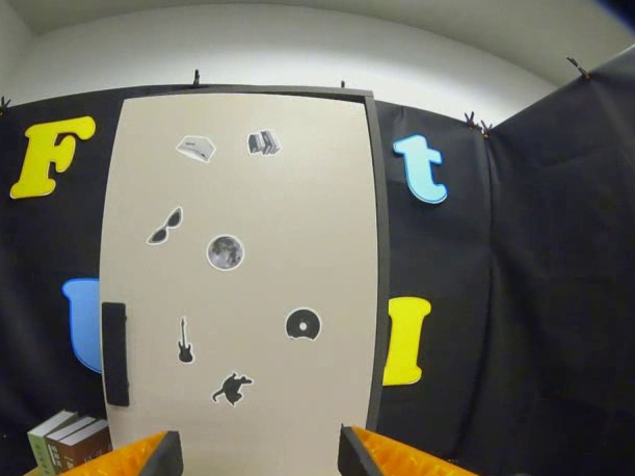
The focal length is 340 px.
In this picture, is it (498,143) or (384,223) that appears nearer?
(384,223)

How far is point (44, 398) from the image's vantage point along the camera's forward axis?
0.514 m

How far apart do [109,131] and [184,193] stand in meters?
0.623

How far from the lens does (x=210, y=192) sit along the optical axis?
290mm

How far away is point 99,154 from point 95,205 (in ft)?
0.516

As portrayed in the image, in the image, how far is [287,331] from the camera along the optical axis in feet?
0.924

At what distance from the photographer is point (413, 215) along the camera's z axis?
699mm

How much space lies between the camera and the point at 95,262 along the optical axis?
1.990 feet

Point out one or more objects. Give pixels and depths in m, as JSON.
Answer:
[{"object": "cabinet door", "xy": [240, 316], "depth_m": 0.275}]

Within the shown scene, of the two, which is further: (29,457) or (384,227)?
(29,457)

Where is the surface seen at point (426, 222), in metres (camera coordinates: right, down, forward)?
(0.238, -0.042, 0.702)

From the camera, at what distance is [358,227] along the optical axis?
31.6 centimetres

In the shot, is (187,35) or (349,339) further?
(187,35)

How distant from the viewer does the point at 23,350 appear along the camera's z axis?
0.519 meters

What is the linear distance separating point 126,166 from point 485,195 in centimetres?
74.8

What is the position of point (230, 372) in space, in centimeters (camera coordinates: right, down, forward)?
(-7.4, 13.3, 26.2)

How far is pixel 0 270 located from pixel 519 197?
1.227m

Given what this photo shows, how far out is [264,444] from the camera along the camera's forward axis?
0.831ft
